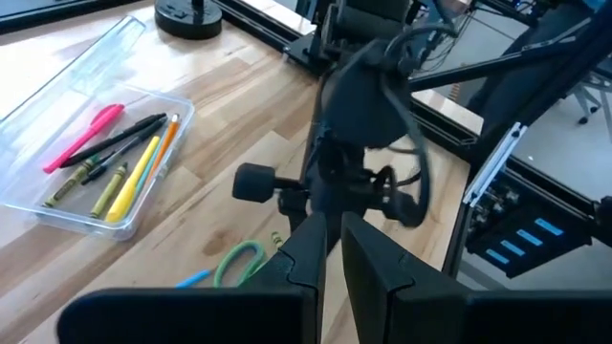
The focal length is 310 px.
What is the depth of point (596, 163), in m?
2.729
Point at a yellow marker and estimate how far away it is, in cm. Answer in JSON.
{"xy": [120, 206], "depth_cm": 34.6}
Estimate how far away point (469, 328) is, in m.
0.038
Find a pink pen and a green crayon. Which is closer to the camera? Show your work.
Pink pen: at (111, 111), depth ≈ 42.1 cm
Green crayon: at (83, 168), depth ≈ 36.5 cm
Comparison: 36.5 < 42.1
Closer to the camera: green crayon
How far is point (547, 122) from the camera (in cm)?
299.8
